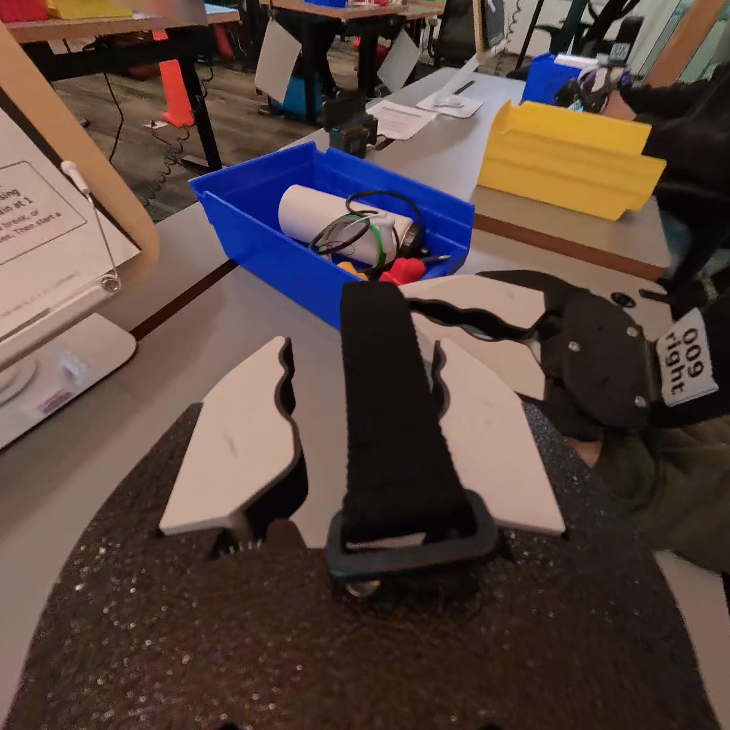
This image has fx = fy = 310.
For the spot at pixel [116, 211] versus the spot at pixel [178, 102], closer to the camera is the spot at pixel [116, 211].
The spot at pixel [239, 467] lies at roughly 7.1 cm from the camera.
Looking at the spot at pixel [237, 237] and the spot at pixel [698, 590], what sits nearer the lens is the spot at pixel [698, 590].
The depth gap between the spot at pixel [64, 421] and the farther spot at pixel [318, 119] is 264.2 cm.
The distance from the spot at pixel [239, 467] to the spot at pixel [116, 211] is 30.8 cm.
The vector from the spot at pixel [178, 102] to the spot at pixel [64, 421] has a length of 341.0 cm.
